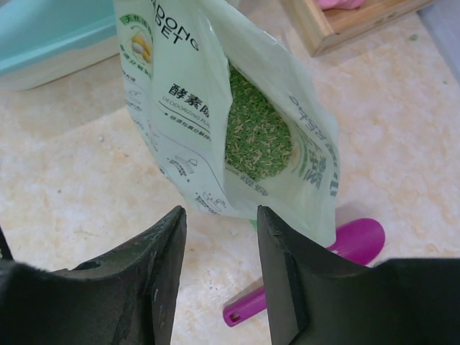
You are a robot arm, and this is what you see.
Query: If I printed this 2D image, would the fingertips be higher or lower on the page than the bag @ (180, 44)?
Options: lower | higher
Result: lower
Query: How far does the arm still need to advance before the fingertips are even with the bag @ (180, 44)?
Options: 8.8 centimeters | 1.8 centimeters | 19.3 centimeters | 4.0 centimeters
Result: 8.8 centimeters
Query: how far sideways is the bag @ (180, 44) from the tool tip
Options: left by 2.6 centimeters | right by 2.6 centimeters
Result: left by 2.6 centimeters
